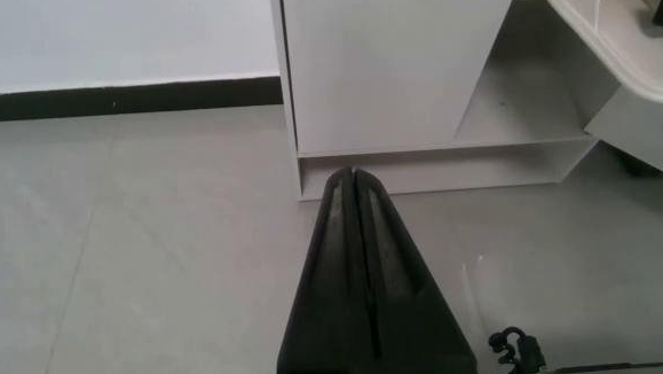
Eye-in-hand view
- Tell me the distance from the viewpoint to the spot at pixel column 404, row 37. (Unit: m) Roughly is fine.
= 0.40
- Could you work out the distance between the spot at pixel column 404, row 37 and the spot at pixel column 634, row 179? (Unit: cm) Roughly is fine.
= 58
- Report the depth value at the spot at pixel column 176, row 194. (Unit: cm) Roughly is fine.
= 64
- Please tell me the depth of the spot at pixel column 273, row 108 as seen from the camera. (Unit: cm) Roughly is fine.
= 75
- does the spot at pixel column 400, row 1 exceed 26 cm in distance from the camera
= Yes.
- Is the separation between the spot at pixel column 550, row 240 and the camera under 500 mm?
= No.
